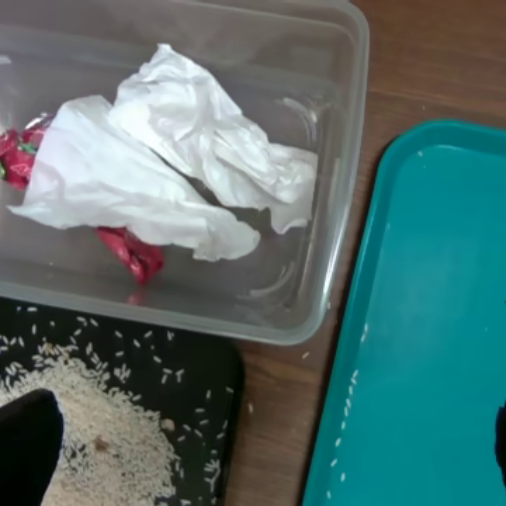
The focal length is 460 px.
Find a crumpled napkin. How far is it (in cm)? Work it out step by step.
Pixel: (153, 167)
Opposite edges: (39, 145), (254, 248)
Size in pixels = √((254 − 39)² + (248 − 145)²) = 238 px
Actual size ≈ 15.9 cm
Distance from the camera = focal length × actual size ÷ size in pixels = 460 × 15.9 ÷ 238 = 30.7 cm
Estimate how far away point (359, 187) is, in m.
0.337
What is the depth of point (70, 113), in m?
0.306
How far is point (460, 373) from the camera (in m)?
0.323
